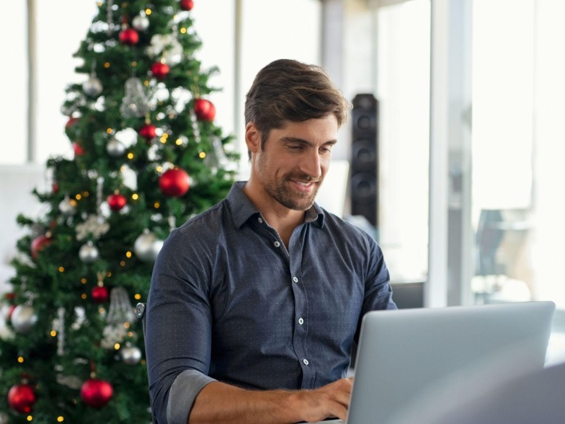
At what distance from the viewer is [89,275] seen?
2798 mm

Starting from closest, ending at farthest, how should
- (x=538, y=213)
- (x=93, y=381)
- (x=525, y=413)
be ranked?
(x=525, y=413) < (x=93, y=381) < (x=538, y=213)

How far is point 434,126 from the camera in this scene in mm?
3522

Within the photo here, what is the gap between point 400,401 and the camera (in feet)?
3.70

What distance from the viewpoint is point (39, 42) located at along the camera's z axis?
22.9 ft

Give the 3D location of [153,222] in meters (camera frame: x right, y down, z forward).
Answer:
(-0.45, 0.04, 2.81)

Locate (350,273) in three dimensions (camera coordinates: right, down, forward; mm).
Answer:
(154, 140, 1842)

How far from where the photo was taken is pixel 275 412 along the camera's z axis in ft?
4.51

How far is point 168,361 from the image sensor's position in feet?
5.08

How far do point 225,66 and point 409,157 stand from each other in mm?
1956

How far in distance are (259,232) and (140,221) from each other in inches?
40.5

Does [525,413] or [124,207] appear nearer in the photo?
[525,413]

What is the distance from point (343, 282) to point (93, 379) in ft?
4.07

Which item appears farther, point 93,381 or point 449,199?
point 449,199

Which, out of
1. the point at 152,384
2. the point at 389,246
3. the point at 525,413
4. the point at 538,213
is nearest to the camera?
the point at 525,413

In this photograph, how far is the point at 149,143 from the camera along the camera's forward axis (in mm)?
2838

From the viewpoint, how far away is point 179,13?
10.0ft

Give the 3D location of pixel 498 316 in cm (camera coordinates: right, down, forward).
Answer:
(32, 15, 120)

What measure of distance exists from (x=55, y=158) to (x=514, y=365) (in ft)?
9.34

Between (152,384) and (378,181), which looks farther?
(378,181)

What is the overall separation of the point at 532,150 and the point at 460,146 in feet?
0.97

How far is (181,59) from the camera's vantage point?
291 centimetres

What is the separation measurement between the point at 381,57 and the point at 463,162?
4.72 m
